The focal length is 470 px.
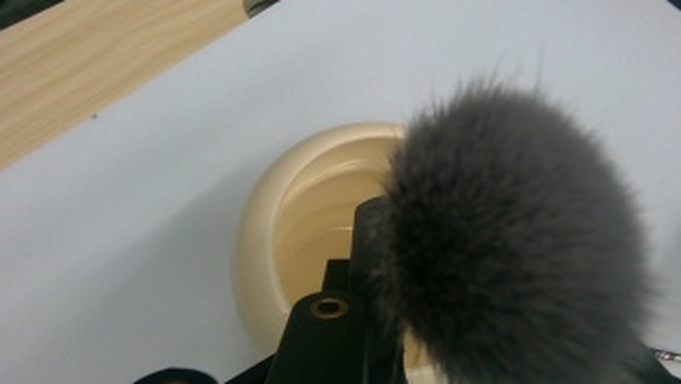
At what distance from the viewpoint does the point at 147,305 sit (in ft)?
0.725

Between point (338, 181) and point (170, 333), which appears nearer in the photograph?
point (338, 181)

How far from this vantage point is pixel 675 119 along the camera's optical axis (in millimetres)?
313

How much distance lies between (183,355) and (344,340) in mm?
168

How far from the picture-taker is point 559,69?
318mm

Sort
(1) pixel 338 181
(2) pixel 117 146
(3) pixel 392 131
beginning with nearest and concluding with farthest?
(3) pixel 392 131 < (1) pixel 338 181 < (2) pixel 117 146

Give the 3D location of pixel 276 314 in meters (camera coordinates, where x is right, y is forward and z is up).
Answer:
(-0.017, 0.127, -0.033)

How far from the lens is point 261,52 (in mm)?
295

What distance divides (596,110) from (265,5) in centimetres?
24.7

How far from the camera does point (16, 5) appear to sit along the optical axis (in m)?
1.156

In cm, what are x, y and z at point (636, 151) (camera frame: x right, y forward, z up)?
(19.9, 29.6, 2.8)

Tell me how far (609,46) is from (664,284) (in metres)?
0.183

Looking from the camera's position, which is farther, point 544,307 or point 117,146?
point 117,146

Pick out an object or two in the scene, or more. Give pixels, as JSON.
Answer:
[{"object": "fluffy grey makeup brush", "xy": [514, 241]}, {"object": "holder", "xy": [297, 215]}]

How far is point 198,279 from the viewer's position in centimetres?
22.8

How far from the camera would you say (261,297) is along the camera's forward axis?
13.2 centimetres

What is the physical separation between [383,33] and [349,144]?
177mm

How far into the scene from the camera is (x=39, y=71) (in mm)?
297
